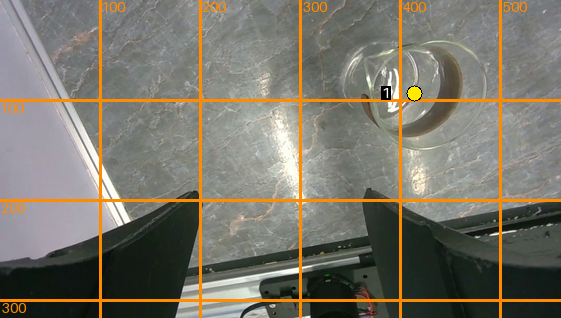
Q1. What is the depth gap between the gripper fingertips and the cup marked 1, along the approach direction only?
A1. 6.9 inches.

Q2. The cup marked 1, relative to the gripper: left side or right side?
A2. Right.

